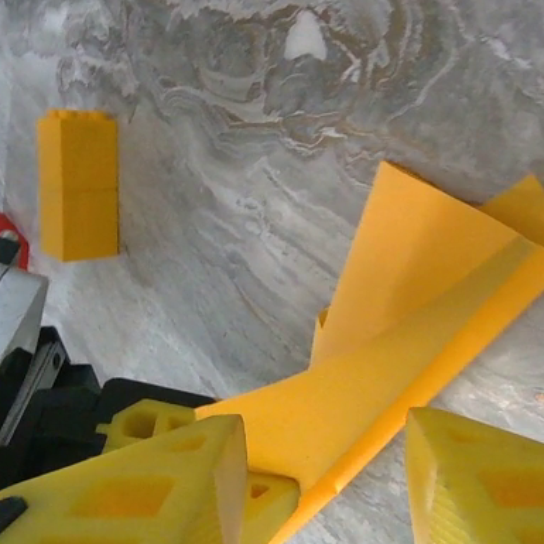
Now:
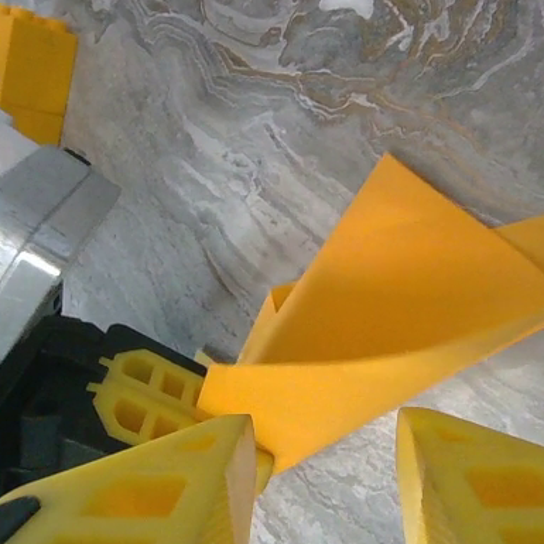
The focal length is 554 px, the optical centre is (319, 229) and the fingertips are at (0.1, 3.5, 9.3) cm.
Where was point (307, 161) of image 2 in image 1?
[300, 195]
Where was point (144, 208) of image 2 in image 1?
[187, 257]
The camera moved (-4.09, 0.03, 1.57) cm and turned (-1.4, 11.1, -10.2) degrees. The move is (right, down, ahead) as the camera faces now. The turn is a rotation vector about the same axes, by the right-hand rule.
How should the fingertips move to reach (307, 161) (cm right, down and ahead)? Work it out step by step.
Match in image 1: (300, 195)
Lens distortion: small
Without the rotation = (300, 195) rotated by (1.4, -11.1, 10.2) degrees = (199, 168)
Shift in x = 199 - 307 = -108 px
Pixels from centre = 199 - 319 = -120 px
Depth = (focal length * move right - pixels from centre * move ahead) / shift = (554 * (-4.09) - (-120) * 1.57) / (-108) = (-2265.86 - (-188.4)) / (-108) = -2077.46 / (-108) = 19.2 cm
Right of the camera = (x - centre x) * depth / focal length = (307 - 319) * 19.2 / 554 = -0.4 cm
Down from the camera = (y - centre y) * depth / focal length = (161 - 229) * 19.2 / 554 = -2.4 cm
Offset = (right, down, depth) - fingertips = (-0.4, -2.4, 19.2) - (0.1, 3.5, 9.3) = (-0.5, -5.9, 9.9) cm
Would the fingertips close on that exact spot? no
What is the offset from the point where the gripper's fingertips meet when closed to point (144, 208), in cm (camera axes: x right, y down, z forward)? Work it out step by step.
Match in image 1: (187, 257)
Lens distortion: small
Without the rotation = (187, 257) rotated by (1.4, -11.1, 10.2) degrees = (65, 209)
Shift in x = 65 - 144 = -79 px
Pixels from centre = 65 - 319 = -254 px
Depth = (focal length * move right - pixels from centre * move ahead) / shift = (554 * (-4.09) - (-254) * 1.57) / (-79) = (-2265.86 - (-398.78)) / (-79) = -1867.08 / (-79) = 23.6 cm
Right of the camera = (x - centre x) * depth / focal length = (144 - 319) * 23.6 / 554 = -7.5 cm
Down from the camera = (y - centre y) * depth / focal length = (208 - 229) * 23.6 / 554 = -0.9 cm
Offset = (right, down, depth) - fingertips = (-7.5, -0.9, 23.6) - (0.1, 3.5, 9.3) = (-7.6, -4.4, 14.3) cm
Would the fingertips close on that exact spot? no
